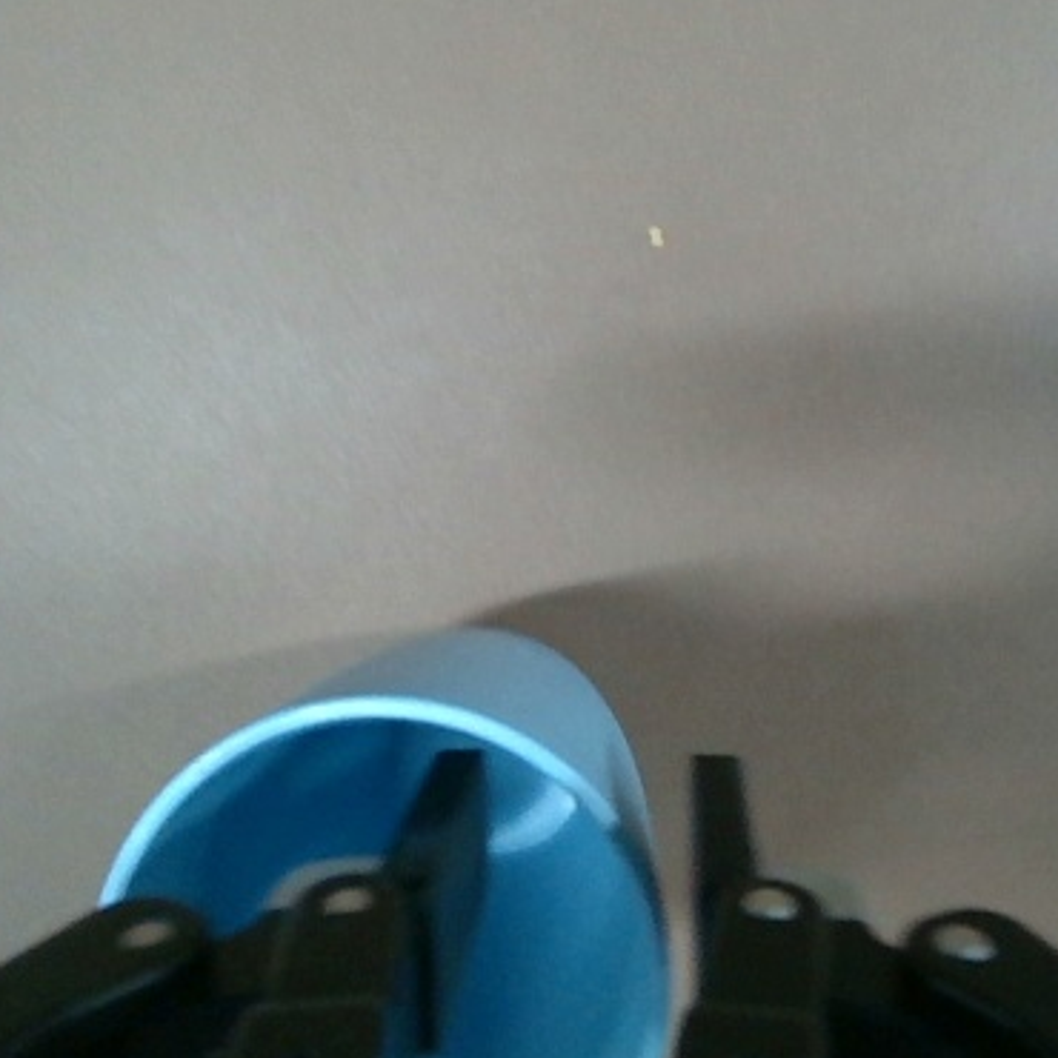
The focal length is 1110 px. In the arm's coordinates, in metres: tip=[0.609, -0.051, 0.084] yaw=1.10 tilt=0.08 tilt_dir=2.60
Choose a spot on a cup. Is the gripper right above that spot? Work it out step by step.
Cup: pixel (550, 736)
Spot straight below the gripper: (605, 732)
Gap right in the picture ≈ -0.004 m
Gap up in the picture ≈ 0.021 m
Picture right, in the arm's axes = (cos(yaw), sin(yaw)) = (cos(1.10), sin(1.10)) = (0.454, 0.891)
Picture up, in the arm's axes = (-sin(yaw), cos(yaw)) = (-0.891, 0.454)
Move = gap right × picture right + gap up × picture up = -0.004 × (0.454, 0.891) + 0.021 × (-0.891, 0.454) = (-0.021, 0.006) m
New position = tip + move = (0.609, -0.051) + (-0.021, 0.006) = (0.588, -0.045) m
Distance to move = √((-0.021)² + 0.006²) = 0.022 m
Lined up (within 0.02 m)? 0.022 ≥ 0.02, so no
